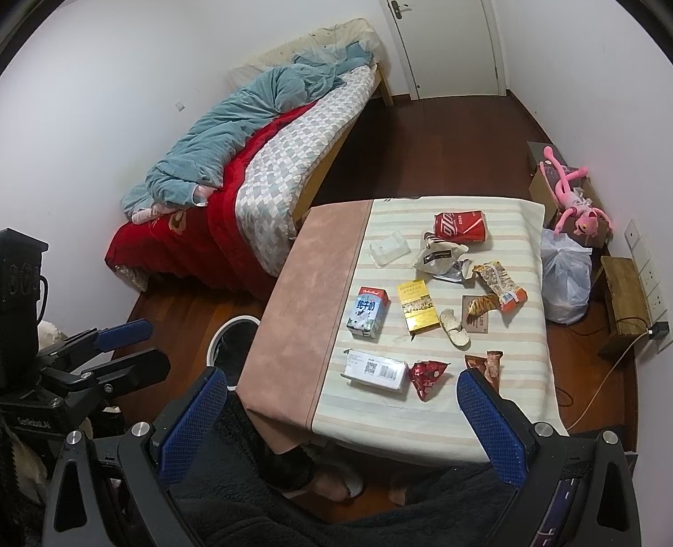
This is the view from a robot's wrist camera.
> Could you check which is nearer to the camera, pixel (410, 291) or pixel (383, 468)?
pixel (410, 291)
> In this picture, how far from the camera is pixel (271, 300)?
24.5 inches
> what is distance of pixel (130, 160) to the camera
59.1 inches
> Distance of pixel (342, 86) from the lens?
58.1 inches
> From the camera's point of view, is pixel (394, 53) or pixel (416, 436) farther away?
pixel (394, 53)
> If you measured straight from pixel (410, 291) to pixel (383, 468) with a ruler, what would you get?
22.1 inches
